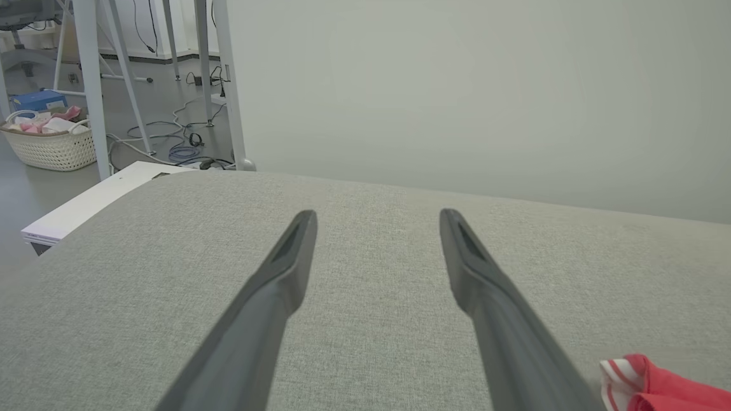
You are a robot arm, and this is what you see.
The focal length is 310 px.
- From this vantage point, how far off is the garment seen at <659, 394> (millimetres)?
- The garment seen at <659, 394> sits about 185mm away.
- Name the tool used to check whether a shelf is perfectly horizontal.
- A spirit level
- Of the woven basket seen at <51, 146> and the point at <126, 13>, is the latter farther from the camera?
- yes
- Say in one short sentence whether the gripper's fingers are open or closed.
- The gripper's fingers are open, with nothing between them.
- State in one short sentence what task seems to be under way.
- The gripper seems to be handling clothes or cloth on a grey fabric-covered surface.
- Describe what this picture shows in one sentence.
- Two grey gripper fingers reach over a grey fabric-covered surface with a bit of red cloth at the lower right, a pale panel behind it, and a basket of cloth items and loose cables on the floor at the left.
